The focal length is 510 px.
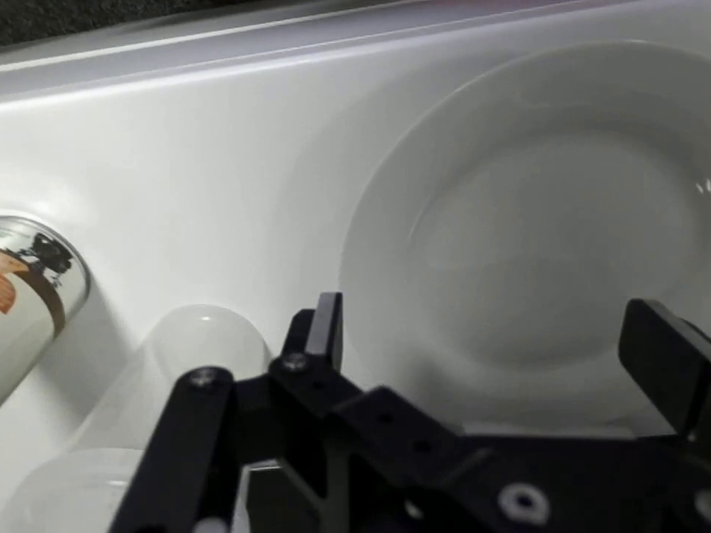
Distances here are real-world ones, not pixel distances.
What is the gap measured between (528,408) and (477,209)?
0.148 metres

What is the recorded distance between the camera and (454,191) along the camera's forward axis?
266mm

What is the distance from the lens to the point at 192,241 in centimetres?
29.0

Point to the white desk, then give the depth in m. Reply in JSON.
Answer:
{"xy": [193, 192], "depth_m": 0.275}

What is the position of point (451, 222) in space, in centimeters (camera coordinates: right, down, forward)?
(5.3, -2.4, 27.7)

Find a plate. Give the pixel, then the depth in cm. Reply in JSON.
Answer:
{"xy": [563, 223], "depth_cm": 27.7}

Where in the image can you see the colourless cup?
(144, 389)

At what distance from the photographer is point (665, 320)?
0.448ft

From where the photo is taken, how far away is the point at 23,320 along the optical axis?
0.806 feet

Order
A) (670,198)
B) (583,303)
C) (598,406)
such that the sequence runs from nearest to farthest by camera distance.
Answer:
(670,198) → (583,303) → (598,406)

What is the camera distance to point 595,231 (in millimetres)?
278

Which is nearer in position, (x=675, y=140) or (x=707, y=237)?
(x=675, y=140)

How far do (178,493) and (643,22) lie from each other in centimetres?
26.1

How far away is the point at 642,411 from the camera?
0.342 m

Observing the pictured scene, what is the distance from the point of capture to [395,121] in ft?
0.830

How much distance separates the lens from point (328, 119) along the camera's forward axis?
0.253 m

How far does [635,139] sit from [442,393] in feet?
0.607

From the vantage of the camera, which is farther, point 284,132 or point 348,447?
point 284,132

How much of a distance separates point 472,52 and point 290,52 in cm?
8.5

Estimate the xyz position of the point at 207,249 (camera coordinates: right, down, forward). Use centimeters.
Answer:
(-8.5, -1.0, 29.3)
